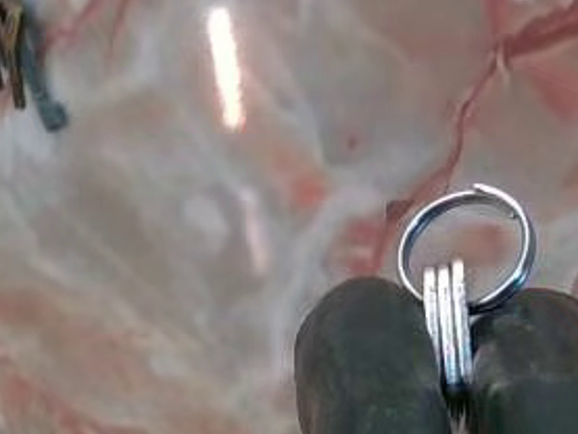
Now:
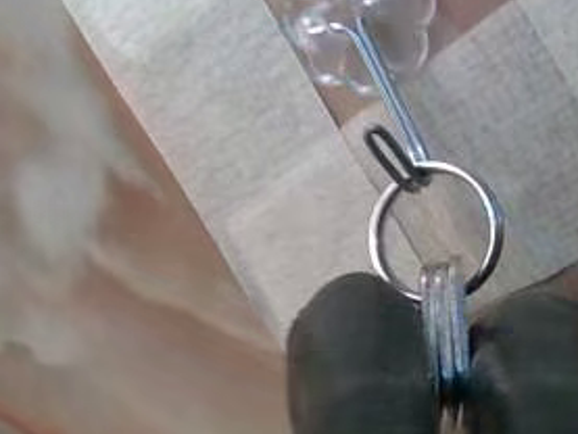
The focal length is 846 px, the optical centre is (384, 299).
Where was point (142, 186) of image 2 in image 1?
out of view
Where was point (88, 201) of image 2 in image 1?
out of view
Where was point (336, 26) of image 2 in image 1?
out of view
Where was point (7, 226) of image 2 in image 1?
out of view
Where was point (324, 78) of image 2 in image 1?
out of view
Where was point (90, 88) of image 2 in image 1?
out of view
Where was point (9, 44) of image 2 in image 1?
out of view
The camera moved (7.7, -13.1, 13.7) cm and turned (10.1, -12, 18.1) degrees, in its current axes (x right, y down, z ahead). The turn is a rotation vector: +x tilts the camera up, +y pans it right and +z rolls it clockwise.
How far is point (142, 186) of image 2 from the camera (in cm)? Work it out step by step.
Match in image 1: out of view, so can't triangulate
Depth by eye: about 14.6 cm
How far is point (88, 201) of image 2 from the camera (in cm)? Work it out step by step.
Match in image 1: out of view, so can't triangulate
Depth by eye: about 15.4 cm
